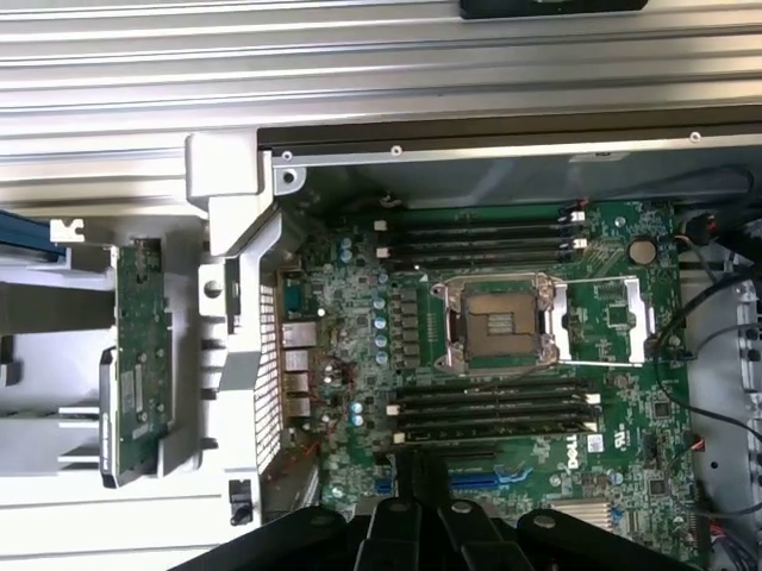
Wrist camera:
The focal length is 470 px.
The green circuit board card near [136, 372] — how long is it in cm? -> Approx. 16.1 cm.
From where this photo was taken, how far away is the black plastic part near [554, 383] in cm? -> Approx. 35.5 cm.
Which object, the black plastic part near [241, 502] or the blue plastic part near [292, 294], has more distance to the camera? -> The blue plastic part.
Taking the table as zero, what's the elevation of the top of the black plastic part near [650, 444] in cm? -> Approx. 2.3 cm.
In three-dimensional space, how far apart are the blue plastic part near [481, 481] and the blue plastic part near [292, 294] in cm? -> Approx. 19.9 cm.
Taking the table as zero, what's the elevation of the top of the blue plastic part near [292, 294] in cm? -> Approx. 2.8 cm.
